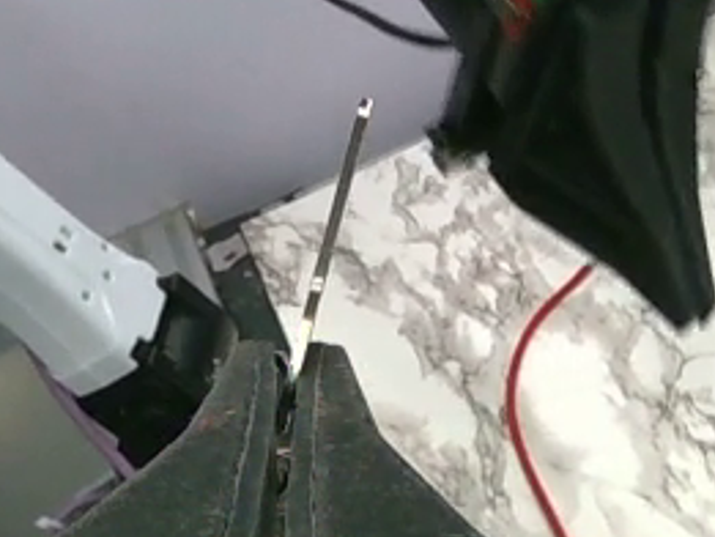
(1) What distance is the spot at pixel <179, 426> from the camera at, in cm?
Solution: About 56.2 cm
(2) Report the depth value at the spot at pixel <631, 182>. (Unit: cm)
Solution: About 32.8 cm
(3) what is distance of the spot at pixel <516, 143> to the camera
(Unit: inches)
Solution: About 13.7 in
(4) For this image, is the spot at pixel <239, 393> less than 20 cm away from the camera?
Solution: Yes
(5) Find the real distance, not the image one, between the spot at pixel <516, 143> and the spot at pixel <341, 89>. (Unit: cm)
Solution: About 52.9 cm
